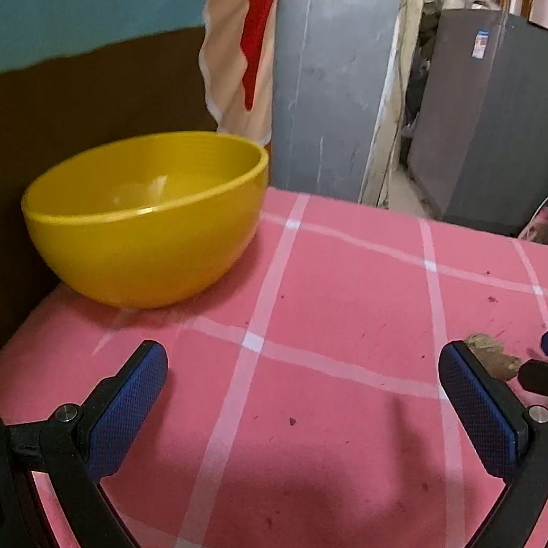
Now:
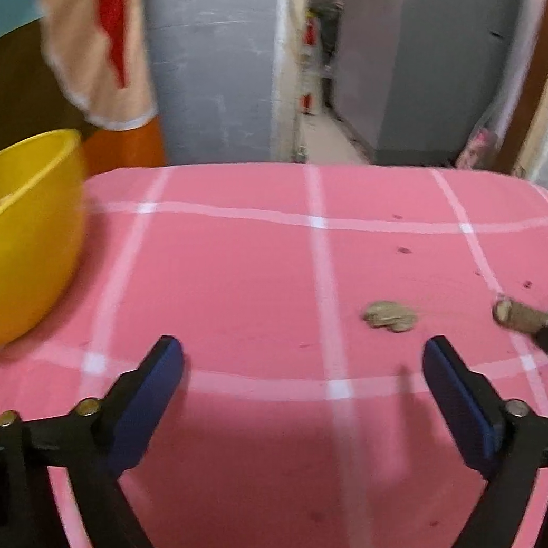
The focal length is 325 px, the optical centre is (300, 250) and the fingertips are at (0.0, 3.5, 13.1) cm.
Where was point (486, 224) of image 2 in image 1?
out of view
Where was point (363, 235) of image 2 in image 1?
[463, 282]
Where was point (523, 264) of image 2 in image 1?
out of view
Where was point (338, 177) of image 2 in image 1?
[444, 232]
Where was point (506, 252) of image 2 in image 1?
out of view
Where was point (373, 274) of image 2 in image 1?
[471, 313]
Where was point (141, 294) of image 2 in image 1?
[294, 293]
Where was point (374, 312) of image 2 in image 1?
[473, 341]
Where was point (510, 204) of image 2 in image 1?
out of view
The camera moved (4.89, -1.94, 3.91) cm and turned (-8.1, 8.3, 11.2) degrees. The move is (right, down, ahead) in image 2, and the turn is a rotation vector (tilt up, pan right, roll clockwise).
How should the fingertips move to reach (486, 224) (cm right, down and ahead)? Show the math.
In image 1: out of view, so can't triangulate
Estimated depth ≈ 20.4 cm
Right of the camera ≈ 13.3 cm
Down from the camera ≈ -1.9 cm
Offset = (right, down, depth) - fingertips = (13.3, -1.9, 20.4) - (0.0, 3.5, 13.1) = (13.3, -5.4, 7.3) cm
Between the fingers? no
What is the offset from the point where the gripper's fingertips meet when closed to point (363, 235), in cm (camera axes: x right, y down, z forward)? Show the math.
In image 1: (463, 282)
Lens distortion: too large to triangulate
Estimated depth ≈ 18.9 cm
Right of the camera = (x - centre x) * depth / focal length = (363 - 300) * 18.9 / 325 = 3.7 cm
Down from the camera = (y - centre y) * depth / focal length = (235 - 250) * 18.9 / 325 = -0.9 cm
Offset = (right, down, depth) - fingertips = (3.7, -0.9, 18.9) - (0.0, 3.5, 13.1) = (3.7, -4.4, 5.8) cm
Between the fingers? no
